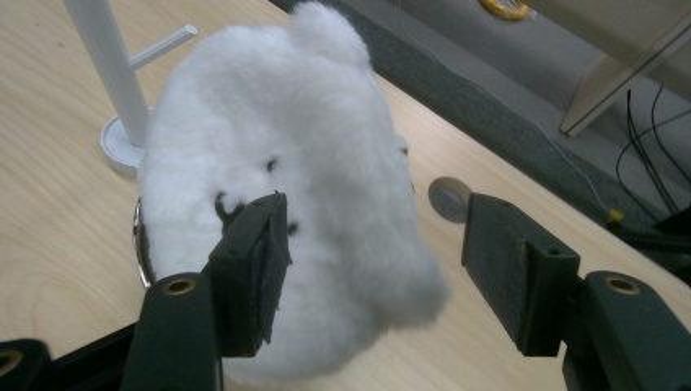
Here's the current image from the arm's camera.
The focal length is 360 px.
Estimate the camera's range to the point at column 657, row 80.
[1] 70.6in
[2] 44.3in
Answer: 2
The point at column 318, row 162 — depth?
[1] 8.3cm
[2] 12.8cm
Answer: 2
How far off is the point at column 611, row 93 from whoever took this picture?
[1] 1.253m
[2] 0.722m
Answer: 1
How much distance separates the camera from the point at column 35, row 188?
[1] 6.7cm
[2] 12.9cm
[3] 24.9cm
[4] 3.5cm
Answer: 3
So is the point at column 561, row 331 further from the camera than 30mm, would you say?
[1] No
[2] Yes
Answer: 2
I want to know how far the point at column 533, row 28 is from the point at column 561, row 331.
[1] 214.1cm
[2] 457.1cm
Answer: 1
